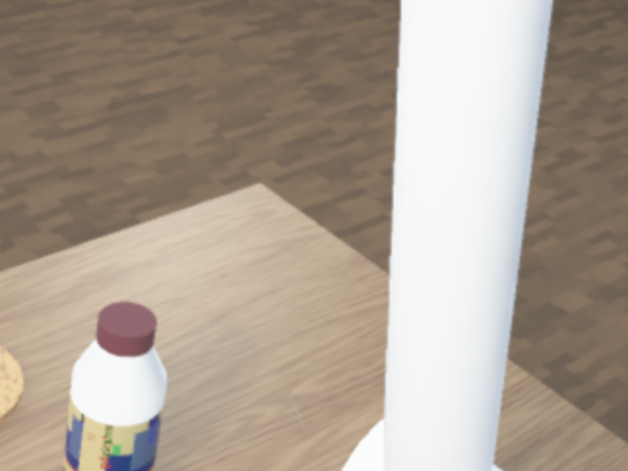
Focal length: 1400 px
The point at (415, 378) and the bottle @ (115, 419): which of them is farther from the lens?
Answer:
The bottle @ (115, 419)
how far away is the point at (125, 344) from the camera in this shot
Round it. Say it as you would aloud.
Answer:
Seventy centimetres
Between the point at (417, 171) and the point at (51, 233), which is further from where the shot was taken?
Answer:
The point at (51, 233)
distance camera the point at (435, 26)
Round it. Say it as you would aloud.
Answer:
Forty-two centimetres
